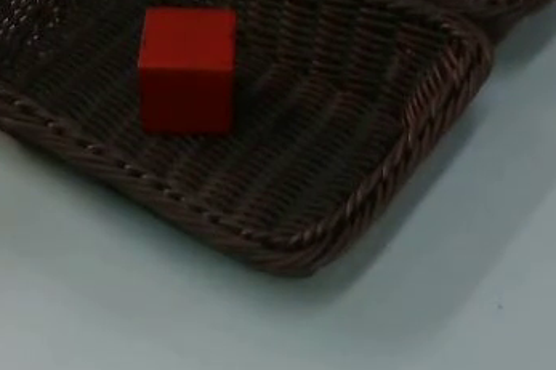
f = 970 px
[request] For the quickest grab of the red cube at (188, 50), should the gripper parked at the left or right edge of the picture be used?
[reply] left
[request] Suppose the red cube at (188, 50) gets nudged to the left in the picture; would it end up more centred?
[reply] no
